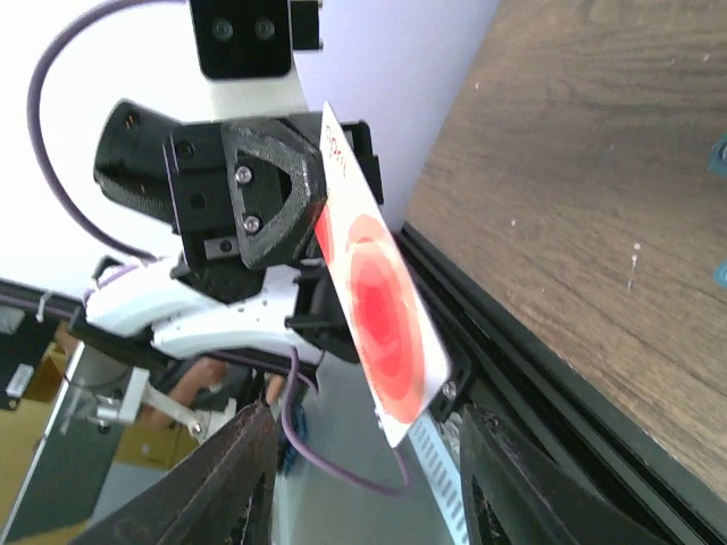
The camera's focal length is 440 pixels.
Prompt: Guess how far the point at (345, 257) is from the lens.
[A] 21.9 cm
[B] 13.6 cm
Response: B

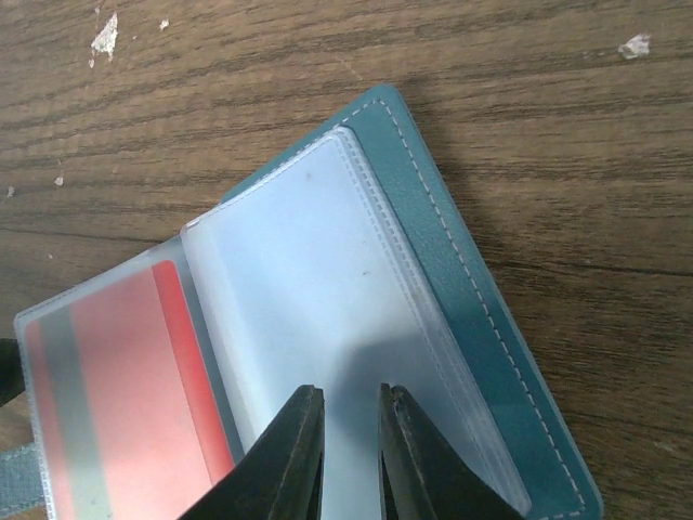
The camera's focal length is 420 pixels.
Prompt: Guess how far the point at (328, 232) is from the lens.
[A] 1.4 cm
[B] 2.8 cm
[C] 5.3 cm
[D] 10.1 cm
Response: D

